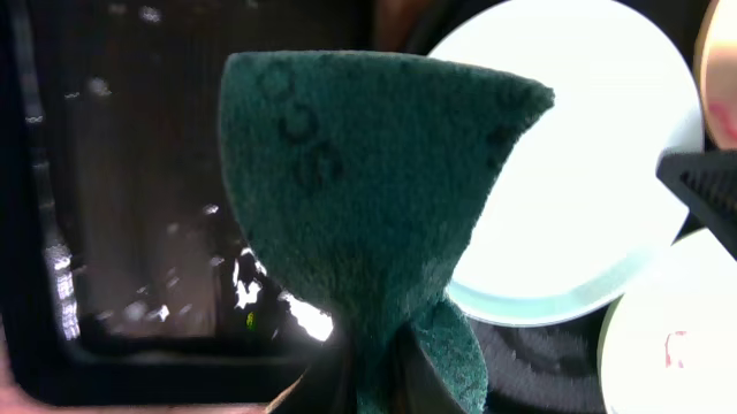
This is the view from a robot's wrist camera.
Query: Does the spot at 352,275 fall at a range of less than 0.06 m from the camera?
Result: no
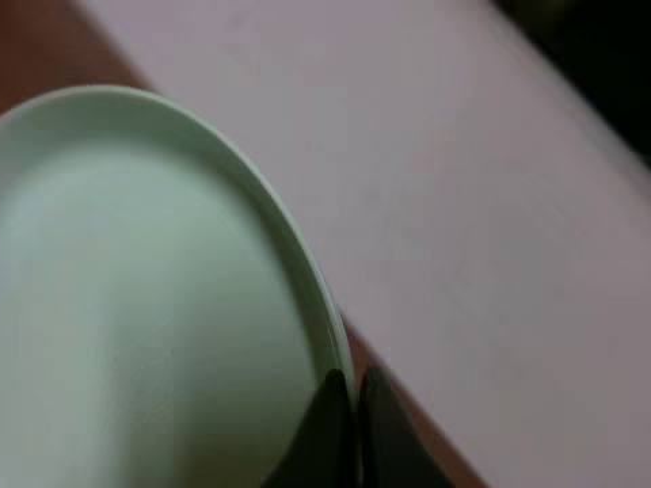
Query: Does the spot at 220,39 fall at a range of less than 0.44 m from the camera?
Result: no
